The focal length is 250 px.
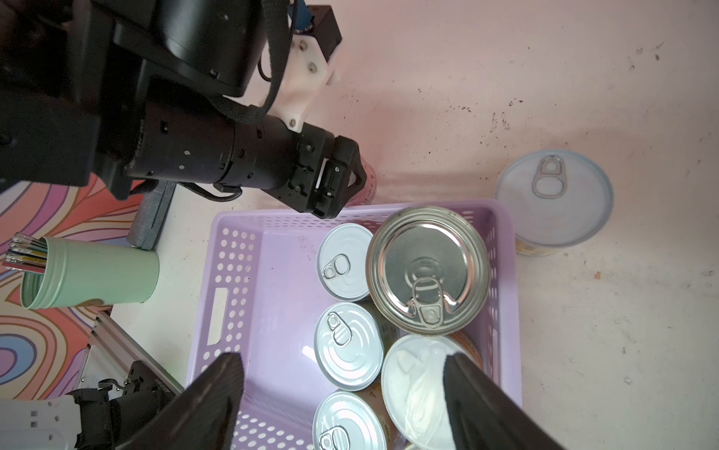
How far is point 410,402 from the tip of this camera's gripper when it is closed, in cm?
13.3

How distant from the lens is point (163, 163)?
0.458ft

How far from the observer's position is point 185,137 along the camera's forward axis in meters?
0.141

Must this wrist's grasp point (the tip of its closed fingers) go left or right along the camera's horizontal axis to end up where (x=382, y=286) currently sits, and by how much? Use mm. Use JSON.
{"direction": "right", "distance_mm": 27}

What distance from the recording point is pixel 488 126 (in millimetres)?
289

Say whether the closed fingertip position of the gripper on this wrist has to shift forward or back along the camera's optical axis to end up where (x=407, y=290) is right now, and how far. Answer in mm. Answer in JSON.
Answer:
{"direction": "forward", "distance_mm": 93}

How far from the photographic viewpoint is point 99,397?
0.371 meters

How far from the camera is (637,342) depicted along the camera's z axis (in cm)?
20.5

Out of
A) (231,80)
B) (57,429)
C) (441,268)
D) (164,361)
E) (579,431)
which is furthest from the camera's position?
(164,361)

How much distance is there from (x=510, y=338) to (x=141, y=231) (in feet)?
2.057

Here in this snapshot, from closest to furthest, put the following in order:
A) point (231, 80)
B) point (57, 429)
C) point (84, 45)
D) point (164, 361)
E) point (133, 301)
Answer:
1. point (84, 45)
2. point (231, 80)
3. point (57, 429)
4. point (164, 361)
5. point (133, 301)

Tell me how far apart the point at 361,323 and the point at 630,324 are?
0.738 ft

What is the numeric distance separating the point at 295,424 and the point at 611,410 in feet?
1.040

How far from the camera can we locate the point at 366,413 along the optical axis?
0.752ft

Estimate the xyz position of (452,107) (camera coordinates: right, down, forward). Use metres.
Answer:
(0.131, -0.134, 0.312)

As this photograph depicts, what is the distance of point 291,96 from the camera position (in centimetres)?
20.8

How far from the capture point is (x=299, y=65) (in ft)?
0.671

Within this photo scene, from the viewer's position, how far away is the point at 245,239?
379mm

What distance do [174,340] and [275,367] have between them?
0.239 meters

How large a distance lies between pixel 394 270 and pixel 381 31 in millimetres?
359

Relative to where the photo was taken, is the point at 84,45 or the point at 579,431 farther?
the point at 579,431

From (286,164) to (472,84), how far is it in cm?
25.2

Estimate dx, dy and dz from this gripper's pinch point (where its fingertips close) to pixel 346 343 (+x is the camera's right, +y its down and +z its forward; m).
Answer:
(-0.001, 0.059, 0.155)

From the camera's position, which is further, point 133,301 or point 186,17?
point 133,301

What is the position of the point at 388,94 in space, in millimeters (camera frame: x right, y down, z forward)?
(58, -171, 356)

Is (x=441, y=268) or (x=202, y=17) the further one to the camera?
(x=441, y=268)

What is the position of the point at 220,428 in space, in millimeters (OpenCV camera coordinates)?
(-43, 65, 86)
